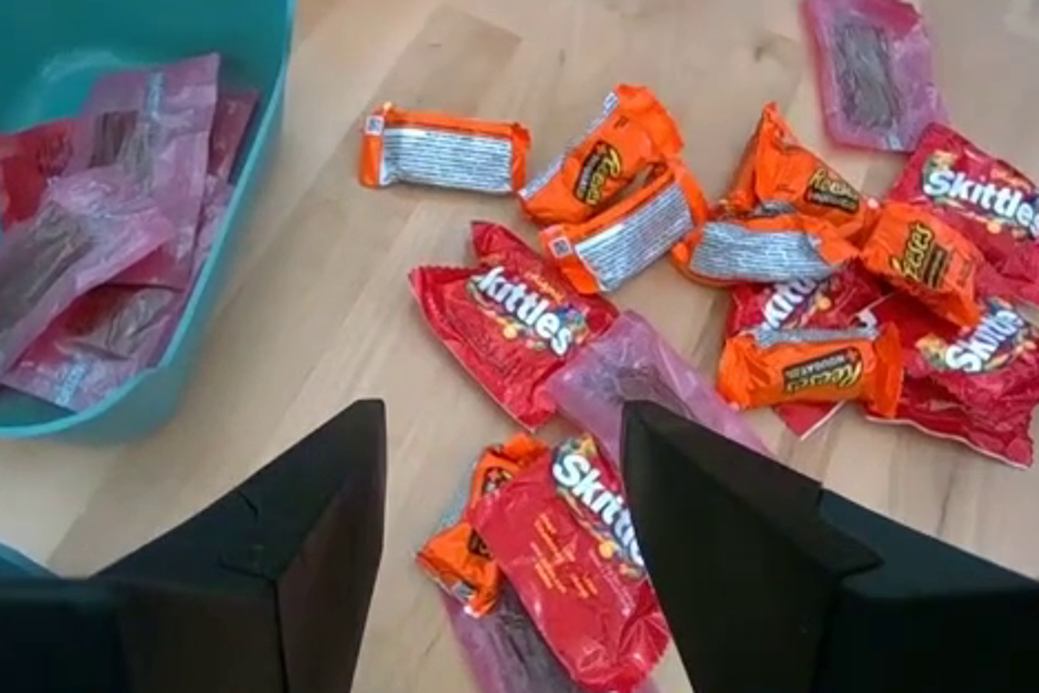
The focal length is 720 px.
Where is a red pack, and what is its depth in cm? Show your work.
Position in the image: (509, 314)
Endpoints: (431, 266), (563, 361)
Span in the image = √((563 − 431)² + (361 − 266)²) = 163 px
Physical span ≈ 6.8 cm
Depth = focal length × physical span / span in the image = 720 × 6.8 / 163 = 30.0 cm
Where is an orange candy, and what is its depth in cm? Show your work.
Position in the image: (784, 363)
Endpoints: (718, 370), (902, 370)
Span in the image = 902 − 718 = 184 px
Physical span ≈ 7.2 cm
Depth = focal length × physical span / span in the image = 720 × 7.2 / 184 = 28.2 cm
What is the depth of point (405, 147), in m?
0.33
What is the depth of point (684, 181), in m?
0.33
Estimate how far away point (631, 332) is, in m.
0.31
